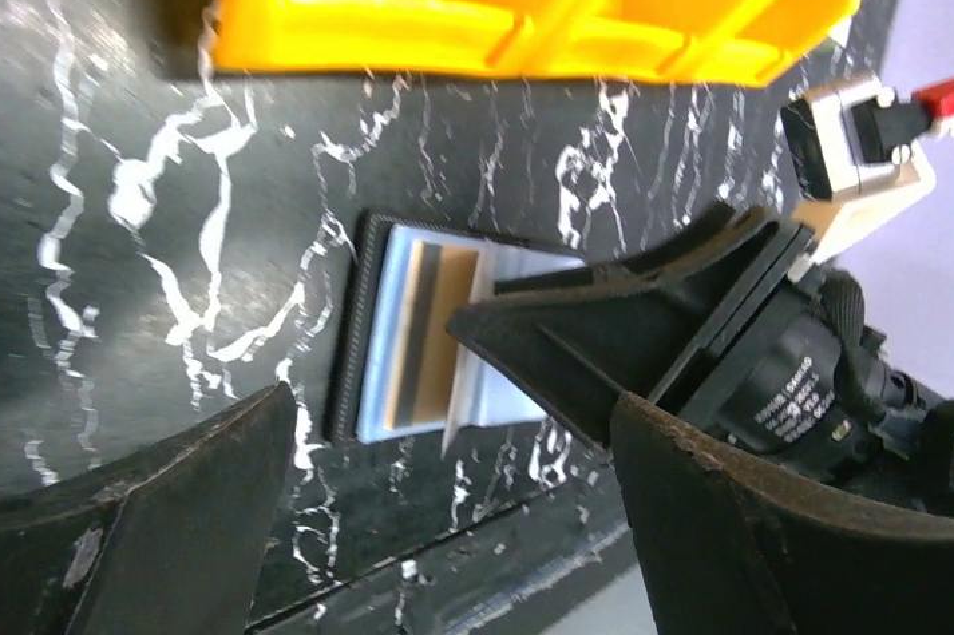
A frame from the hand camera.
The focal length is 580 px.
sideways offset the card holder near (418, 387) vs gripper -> That's 1.6 centimeters to the left.
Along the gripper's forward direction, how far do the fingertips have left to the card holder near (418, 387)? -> Approximately 6.7 centimeters.
